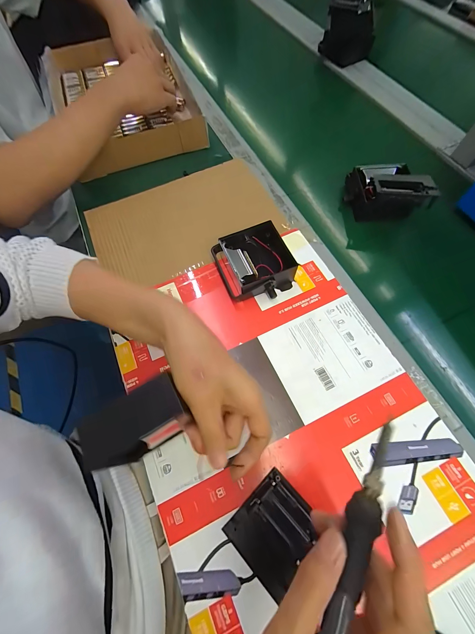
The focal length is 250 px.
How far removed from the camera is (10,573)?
0.161 meters

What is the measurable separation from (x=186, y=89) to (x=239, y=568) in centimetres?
77.8

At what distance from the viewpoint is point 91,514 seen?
0.236 metres

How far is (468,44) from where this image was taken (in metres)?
0.768

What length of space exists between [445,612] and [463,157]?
0.617 meters

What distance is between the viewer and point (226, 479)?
0.888ft

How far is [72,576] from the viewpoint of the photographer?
0.190 m

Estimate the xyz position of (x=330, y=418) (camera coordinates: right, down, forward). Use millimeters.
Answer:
(106, 116, 291)

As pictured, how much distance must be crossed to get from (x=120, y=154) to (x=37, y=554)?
531 mm

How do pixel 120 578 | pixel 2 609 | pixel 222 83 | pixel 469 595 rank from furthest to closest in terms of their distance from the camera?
1. pixel 222 83
2. pixel 120 578
3. pixel 469 595
4. pixel 2 609

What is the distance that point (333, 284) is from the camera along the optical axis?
14.22 inches

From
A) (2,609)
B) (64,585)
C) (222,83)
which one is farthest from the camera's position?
(222,83)

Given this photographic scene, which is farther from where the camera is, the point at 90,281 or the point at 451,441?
the point at 451,441

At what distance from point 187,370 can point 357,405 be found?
211mm

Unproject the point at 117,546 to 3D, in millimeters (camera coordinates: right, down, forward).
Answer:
(-130, 250, 276)

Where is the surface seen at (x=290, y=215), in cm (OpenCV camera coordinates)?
(8.8, -16.8, 42.0)

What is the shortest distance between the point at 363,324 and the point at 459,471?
18.0cm

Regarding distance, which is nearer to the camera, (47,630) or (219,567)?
(47,630)

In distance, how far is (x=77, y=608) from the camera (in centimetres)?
18.4

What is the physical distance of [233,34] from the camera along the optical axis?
1012 millimetres

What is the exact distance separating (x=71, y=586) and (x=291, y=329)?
30.5cm

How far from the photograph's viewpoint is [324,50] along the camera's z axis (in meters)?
0.629

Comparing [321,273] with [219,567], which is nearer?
[219,567]
